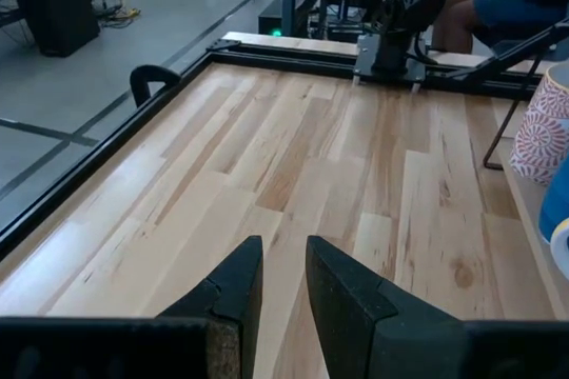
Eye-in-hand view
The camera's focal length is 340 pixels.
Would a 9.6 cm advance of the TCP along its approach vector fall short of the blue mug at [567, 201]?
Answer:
yes
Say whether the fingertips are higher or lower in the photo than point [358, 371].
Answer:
The fingertips are higher in the photo.
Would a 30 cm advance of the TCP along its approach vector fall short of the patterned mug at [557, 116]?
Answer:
no
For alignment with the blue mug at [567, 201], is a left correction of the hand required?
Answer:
no
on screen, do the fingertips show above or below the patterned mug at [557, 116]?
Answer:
The fingertips appear below the patterned mug at [557, 116] in the photo.
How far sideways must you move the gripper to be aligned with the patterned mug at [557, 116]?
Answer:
Just about 0.276 m right.
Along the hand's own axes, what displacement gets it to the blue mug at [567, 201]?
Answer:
Move the gripper 0.255 m right, 0.051 m down and 0.174 m forward.
